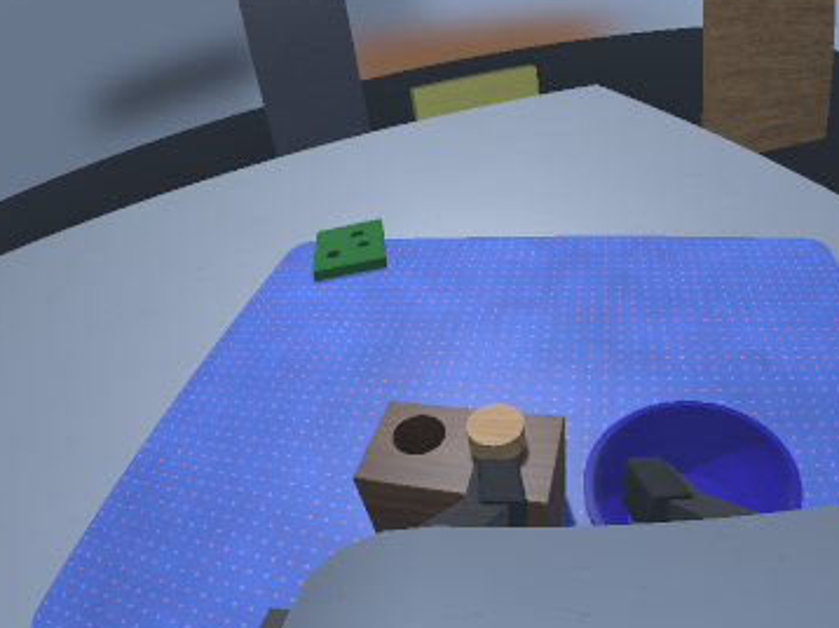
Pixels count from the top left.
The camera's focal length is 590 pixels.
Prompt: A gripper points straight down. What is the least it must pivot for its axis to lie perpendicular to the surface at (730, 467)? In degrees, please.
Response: 46 degrees

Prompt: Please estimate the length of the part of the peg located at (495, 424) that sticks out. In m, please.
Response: 0.01 metres

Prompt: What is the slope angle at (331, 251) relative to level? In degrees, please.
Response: 0 degrees

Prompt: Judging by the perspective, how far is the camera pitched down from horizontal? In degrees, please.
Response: 35 degrees

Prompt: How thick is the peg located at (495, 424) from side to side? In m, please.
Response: 0.02 metres

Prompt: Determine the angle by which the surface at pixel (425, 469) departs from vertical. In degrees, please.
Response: 90 degrees

